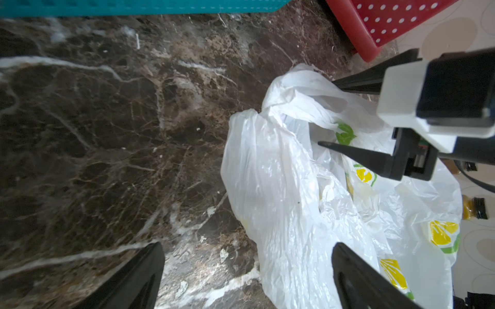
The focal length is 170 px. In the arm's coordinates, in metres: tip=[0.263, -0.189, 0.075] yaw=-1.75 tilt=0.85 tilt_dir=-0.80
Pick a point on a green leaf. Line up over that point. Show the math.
Green leaf: pixel (344, 127)
Going straight down, the gripper lands at: (203, 229)
Gap right in the image ≈ 0.154 m
Gap up in the image ≈ 0.100 m
Image right, in the arm's axes = (cos(yaw), sin(yaw)) = (cos(-1.75), sin(-1.75)) = (-0.178, -0.984)
Image up, in the arm's axes = (-sin(yaw), cos(yaw)) = (0.984, -0.178)
Move = gap right × image right + gap up × image up = 0.154 × (-0.178, -0.984) + 0.100 × (0.984, -0.178) = (0.071, -0.169) m
Target = tip + move = (0.263, -0.189) + (0.071, -0.169) = (0.334, -0.358) m
Distance to move = √(0.071² + (-0.169)²) = 0.183 m
Lined up to begin with (within 0.02 m)? 0.183 ≥ 0.02, so no
